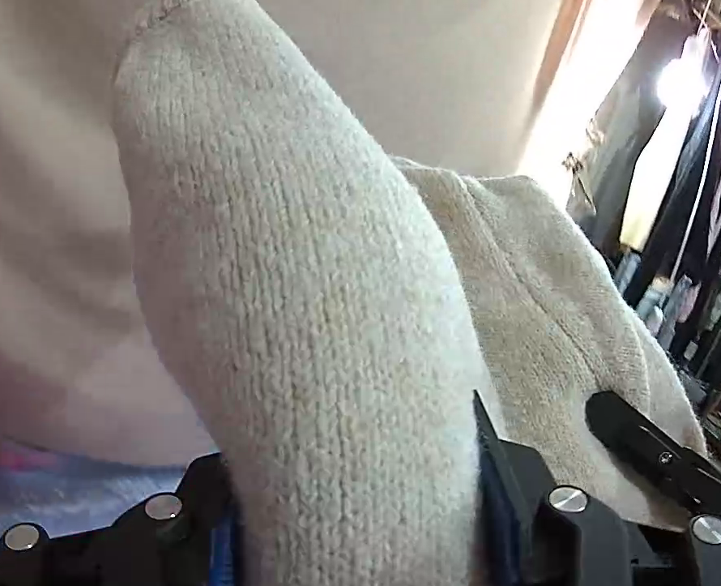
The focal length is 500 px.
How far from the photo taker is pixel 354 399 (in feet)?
0.269

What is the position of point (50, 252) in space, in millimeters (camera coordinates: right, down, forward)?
(-303, -38, 420)

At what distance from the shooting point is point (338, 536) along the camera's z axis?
0.245 feet

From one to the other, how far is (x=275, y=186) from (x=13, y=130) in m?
0.397

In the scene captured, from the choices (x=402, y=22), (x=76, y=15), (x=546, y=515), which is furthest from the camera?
(x=402, y=22)

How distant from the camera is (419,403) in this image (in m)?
0.086

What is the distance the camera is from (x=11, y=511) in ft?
1.654

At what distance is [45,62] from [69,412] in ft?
1.424

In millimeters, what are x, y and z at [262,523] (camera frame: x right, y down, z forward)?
(-17, 39, 78)

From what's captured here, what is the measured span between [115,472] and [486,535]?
2.473 ft

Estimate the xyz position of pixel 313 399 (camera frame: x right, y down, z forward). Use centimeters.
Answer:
(-0.8, 1.7, 8.1)

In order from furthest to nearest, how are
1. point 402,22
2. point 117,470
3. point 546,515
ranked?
1. point 117,470
2. point 402,22
3. point 546,515

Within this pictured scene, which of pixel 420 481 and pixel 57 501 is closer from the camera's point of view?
pixel 420 481

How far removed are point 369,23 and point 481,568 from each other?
526 mm

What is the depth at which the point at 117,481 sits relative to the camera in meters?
0.660

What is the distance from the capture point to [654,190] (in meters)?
0.979

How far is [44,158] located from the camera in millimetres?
368

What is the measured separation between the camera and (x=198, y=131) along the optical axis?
0.297 feet

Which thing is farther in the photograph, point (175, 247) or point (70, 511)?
point (70, 511)

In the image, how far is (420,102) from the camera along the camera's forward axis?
0.591 meters

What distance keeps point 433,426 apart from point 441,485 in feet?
0.035

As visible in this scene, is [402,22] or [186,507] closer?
[186,507]

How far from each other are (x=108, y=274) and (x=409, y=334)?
465 mm
